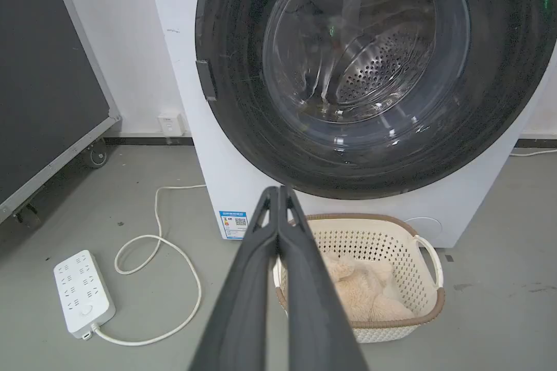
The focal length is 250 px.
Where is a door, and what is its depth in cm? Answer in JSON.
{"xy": [246, 102], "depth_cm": 42.3}
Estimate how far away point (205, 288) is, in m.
0.62
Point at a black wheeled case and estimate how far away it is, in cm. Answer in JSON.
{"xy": [24, 93], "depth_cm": 71.5}
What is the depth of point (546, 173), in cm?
88.8
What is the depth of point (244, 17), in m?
0.36
